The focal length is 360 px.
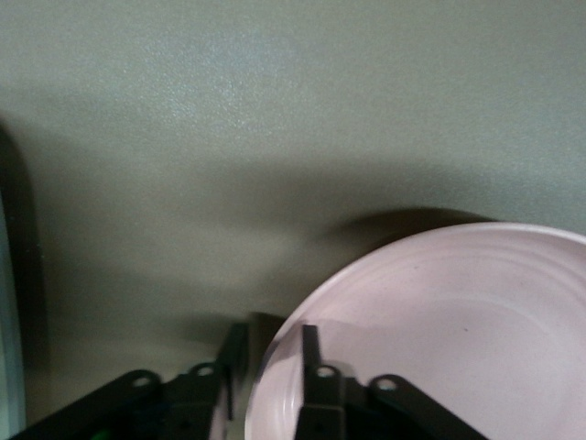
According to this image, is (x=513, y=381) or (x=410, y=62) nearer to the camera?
(x=410, y=62)

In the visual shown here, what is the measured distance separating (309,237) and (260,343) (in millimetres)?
57

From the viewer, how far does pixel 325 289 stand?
142 mm

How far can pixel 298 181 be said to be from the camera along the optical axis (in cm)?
15.4

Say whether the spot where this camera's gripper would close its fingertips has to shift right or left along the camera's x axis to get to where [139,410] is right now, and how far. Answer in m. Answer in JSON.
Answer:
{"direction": "left", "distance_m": 0.036}

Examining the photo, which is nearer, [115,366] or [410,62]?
[410,62]

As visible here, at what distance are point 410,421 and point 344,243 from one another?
3.11 inches

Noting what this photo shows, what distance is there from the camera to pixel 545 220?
0.507 ft

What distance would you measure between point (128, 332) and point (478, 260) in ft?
0.535

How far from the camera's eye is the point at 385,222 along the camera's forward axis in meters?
0.157

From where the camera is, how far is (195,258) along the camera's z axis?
0.162 meters

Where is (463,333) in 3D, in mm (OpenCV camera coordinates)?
(76, 50, 160)

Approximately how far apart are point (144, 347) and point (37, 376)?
5.8 centimetres

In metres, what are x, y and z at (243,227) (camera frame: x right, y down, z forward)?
(-0.024, 0.002, 0.158)

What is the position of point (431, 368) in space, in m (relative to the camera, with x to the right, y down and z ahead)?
(0.063, 0.067, 0.164)

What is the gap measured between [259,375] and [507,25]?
0.172m

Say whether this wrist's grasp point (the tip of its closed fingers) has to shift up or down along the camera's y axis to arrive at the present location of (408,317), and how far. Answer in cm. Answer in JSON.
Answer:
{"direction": "up", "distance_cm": 2.1}

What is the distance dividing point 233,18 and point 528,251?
0.153 meters

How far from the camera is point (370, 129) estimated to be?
0.488ft

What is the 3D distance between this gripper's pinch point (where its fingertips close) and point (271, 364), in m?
0.015

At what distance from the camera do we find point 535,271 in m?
0.149

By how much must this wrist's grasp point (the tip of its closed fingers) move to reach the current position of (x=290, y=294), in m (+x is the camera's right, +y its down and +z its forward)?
(0.008, -0.029, 0.001)

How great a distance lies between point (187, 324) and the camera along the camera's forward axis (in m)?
0.169

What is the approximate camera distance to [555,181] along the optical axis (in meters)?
0.151

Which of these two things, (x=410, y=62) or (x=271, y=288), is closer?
(x=410, y=62)
